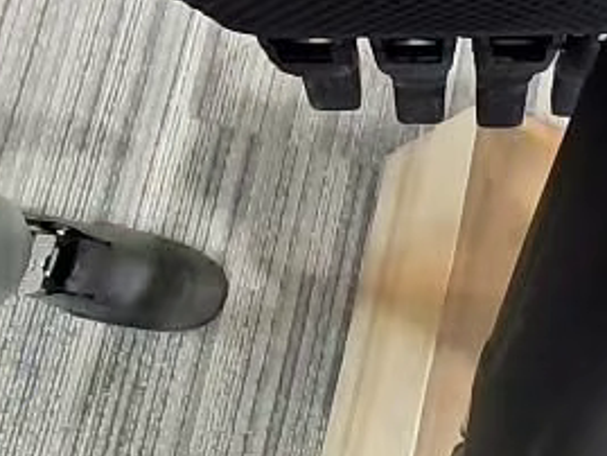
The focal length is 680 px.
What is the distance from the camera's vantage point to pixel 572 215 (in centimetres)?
6.3

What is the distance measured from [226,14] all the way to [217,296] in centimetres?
46.4

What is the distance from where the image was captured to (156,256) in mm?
522

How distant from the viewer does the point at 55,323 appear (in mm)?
539

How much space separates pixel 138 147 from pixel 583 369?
20.01 inches

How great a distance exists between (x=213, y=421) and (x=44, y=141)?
0.23 meters

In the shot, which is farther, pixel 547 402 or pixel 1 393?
pixel 1 393

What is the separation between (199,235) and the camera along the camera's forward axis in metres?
0.55

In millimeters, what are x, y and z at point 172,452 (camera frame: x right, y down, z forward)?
(-87, 159, 544)

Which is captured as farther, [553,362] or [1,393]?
[1,393]

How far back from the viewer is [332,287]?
21.93 inches

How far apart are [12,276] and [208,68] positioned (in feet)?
0.73

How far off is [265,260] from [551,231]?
1.601 feet

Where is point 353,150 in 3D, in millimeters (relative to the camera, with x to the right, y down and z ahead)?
(41, -62, 561)

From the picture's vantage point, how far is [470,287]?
373 mm

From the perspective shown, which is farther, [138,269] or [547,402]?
[138,269]

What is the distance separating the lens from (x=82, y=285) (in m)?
0.51

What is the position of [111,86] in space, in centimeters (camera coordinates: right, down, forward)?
(-13.5, -10.4, 54.6)

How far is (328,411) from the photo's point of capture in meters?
0.55

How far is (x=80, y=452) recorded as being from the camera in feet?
1.77

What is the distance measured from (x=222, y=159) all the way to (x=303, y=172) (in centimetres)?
6.1
